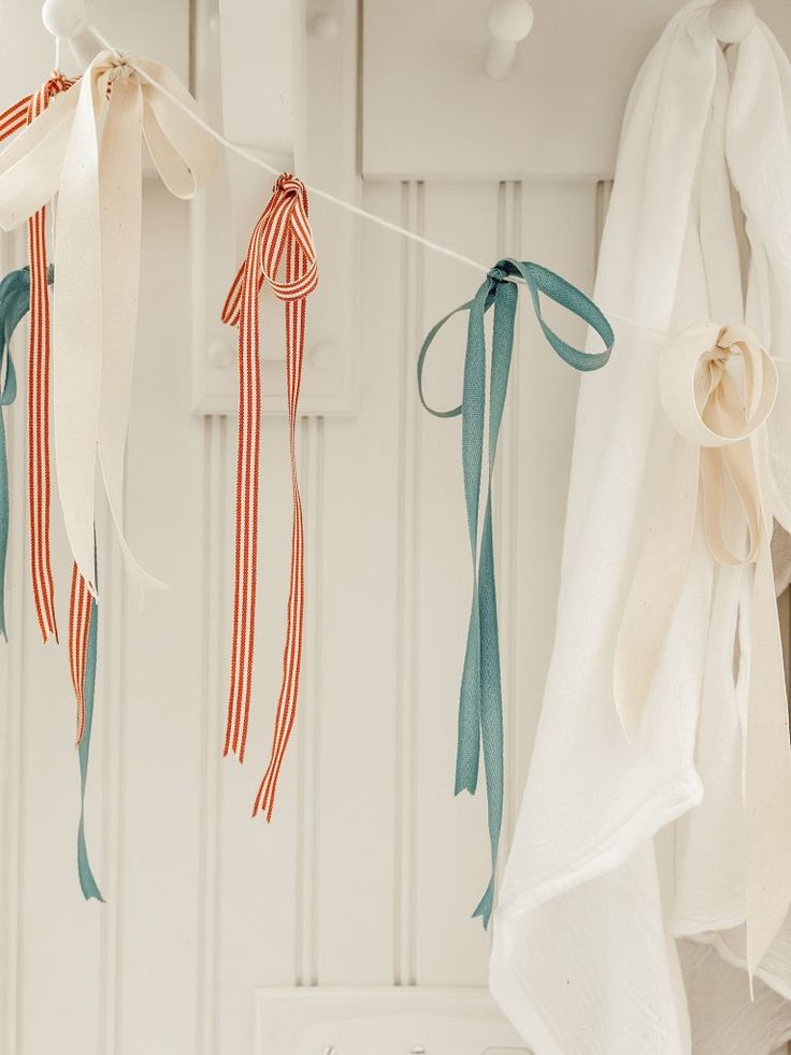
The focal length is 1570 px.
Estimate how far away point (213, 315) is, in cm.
83.9
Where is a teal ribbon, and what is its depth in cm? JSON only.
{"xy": [471, 452], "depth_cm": 74.3}
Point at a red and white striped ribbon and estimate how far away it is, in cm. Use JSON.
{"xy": [244, 314], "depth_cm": 73.0}
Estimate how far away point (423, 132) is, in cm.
84.3
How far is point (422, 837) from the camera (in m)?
0.870
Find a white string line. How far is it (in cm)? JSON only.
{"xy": [276, 171], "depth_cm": 73.2}
